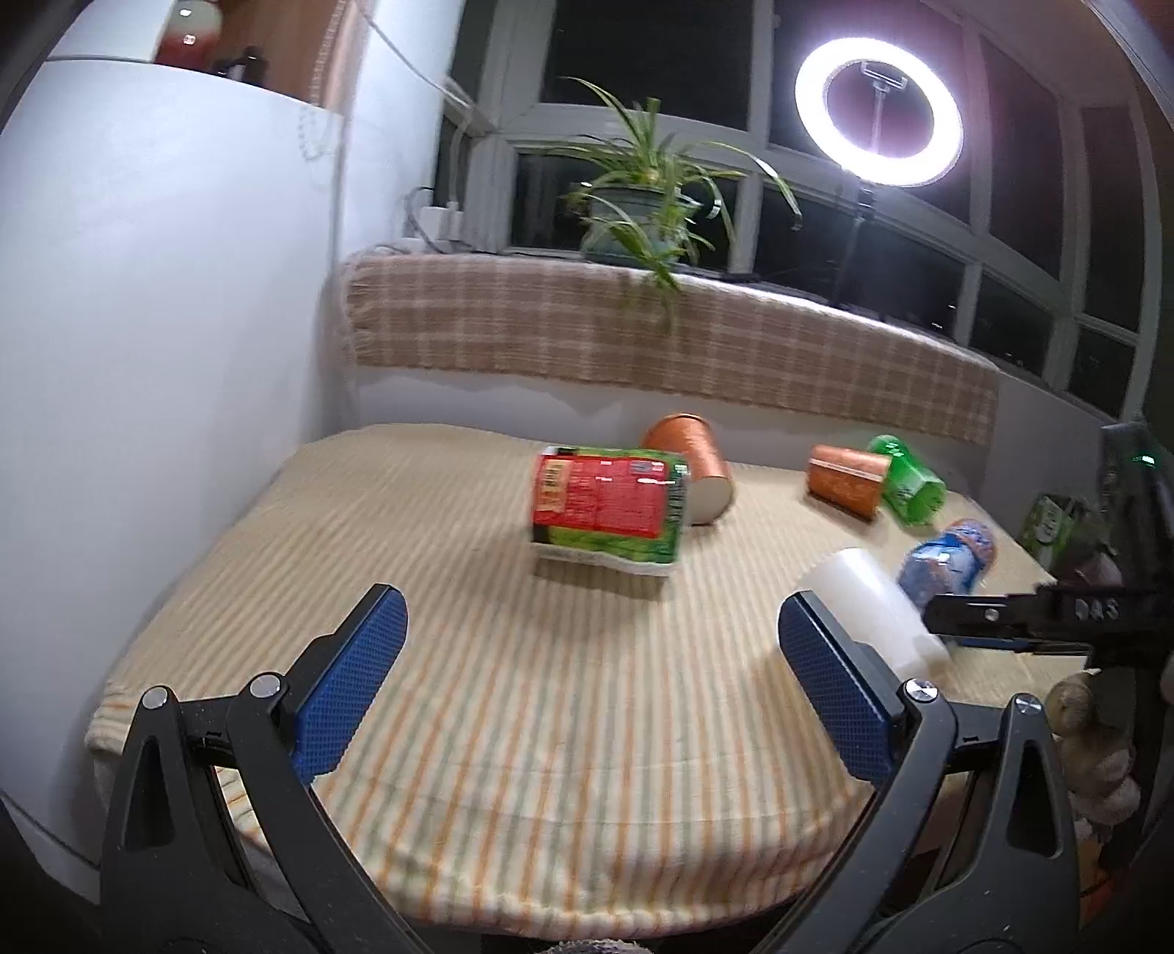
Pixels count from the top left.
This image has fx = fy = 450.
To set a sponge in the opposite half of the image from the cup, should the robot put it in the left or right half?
Left.
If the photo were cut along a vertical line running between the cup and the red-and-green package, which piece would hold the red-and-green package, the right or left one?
Left.
